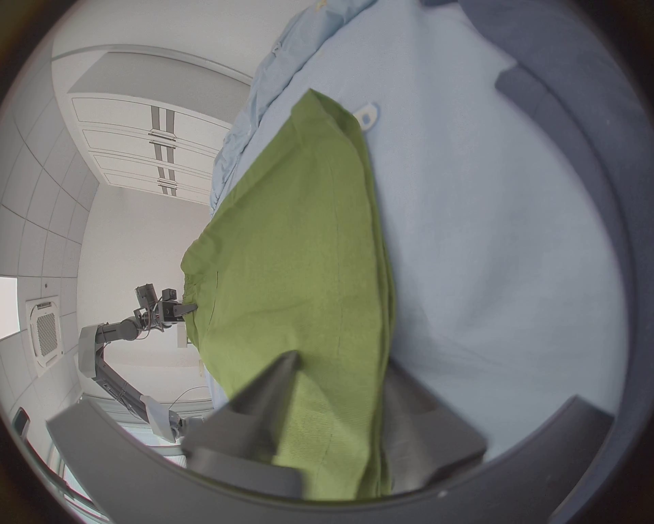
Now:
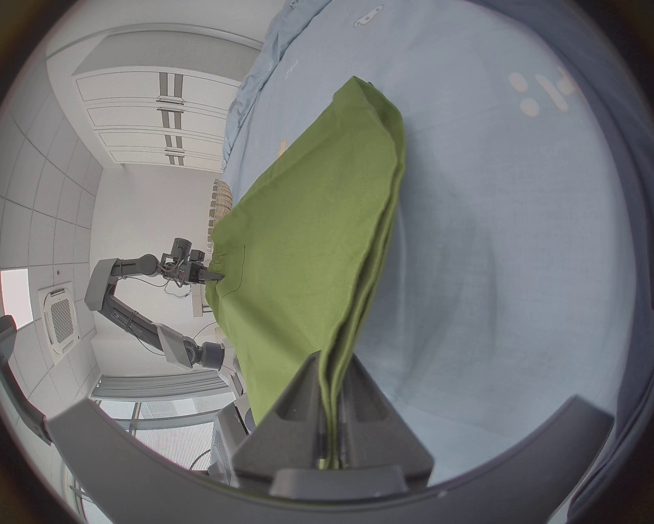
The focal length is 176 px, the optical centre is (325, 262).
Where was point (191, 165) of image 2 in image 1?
[183, 197]
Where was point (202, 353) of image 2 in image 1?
[185, 428]
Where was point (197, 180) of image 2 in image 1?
[188, 211]
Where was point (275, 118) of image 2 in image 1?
hidden
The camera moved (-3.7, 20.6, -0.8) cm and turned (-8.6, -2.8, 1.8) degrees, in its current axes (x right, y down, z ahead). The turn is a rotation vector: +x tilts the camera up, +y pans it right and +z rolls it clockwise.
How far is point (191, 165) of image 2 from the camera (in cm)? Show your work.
Same point in image 1: (183, 197)
Lens distortion: too large to triangulate
Estimated depth ≈ 179.5 cm
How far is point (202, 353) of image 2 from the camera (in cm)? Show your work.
Same point in image 1: (185, 428)
Lens distortion: too large to triangulate
Estimated depth ≈ 41.8 cm
